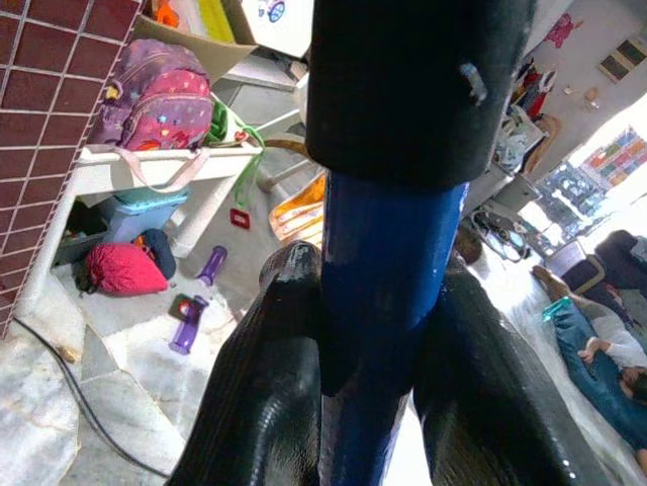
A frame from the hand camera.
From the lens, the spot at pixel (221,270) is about 123.9 centimetres away.
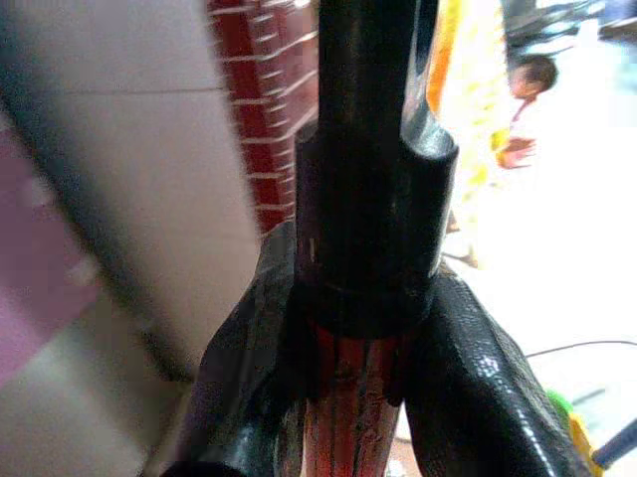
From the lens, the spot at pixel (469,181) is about 125.0 centimetres away.
